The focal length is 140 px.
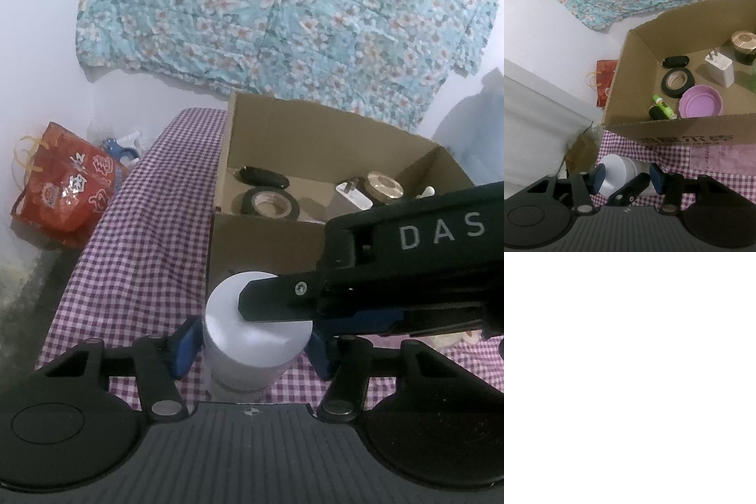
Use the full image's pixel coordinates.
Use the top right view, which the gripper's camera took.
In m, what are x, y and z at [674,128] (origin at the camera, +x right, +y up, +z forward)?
(0.047, -0.002, 0.146)

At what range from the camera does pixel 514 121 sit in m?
0.81

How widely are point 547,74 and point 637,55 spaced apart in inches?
24.12

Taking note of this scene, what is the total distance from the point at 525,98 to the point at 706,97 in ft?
3.61

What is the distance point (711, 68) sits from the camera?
19.3cm

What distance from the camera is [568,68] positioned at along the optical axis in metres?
0.74

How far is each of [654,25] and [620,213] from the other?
0.970 feet

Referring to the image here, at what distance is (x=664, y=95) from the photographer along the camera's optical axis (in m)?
0.28

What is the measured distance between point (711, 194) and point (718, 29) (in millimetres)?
283

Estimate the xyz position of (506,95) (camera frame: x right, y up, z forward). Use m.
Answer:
(-0.872, 0.232, 0.736)

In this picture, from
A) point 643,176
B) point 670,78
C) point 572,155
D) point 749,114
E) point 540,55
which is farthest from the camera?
point 572,155

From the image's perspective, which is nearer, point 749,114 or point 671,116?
point 749,114

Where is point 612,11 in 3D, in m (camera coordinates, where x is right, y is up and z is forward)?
(-0.112, 0.757, 0.730)

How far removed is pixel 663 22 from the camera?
8.57 inches

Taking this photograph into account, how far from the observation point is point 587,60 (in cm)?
83.4

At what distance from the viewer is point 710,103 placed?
207mm

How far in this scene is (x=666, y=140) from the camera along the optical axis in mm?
197

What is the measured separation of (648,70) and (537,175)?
1147 mm

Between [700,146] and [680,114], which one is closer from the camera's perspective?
[700,146]

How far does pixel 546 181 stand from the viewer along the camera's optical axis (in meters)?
0.07

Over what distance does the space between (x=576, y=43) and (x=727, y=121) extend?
3.083ft

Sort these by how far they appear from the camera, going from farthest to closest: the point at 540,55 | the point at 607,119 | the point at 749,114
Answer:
the point at 540,55, the point at 607,119, the point at 749,114

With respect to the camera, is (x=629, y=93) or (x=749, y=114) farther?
(x=629, y=93)
